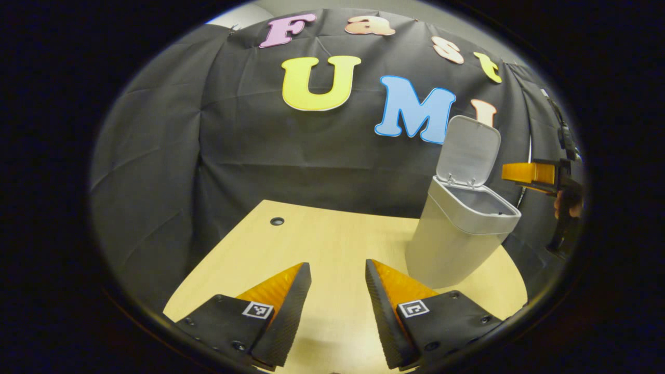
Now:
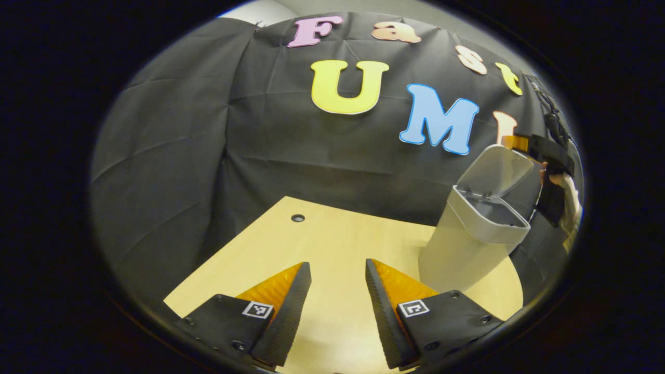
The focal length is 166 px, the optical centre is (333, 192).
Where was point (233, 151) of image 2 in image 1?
[207, 158]
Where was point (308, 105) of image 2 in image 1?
[280, 105]
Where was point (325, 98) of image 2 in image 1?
[296, 96]
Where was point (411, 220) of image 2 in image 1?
[394, 214]
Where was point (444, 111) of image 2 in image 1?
[420, 101]
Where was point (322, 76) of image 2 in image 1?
[293, 74]
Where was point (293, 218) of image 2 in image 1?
[272, 221]
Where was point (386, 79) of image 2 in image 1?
[359, 73]
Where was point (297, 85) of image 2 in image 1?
[268, 85]
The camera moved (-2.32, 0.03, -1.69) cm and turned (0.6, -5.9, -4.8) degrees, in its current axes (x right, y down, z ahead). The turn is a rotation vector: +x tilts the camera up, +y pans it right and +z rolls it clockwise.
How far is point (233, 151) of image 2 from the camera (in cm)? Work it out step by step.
Same point in image 1: (207, 158)
Lens distortion: too large to triangulate
Estimated depth ≈ 82.9 cm
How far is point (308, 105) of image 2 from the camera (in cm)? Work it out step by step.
Same point in image 1: (280, 105)
Lens distortion: too large to triangulate
Estimated depth ≈ 66.7 cm
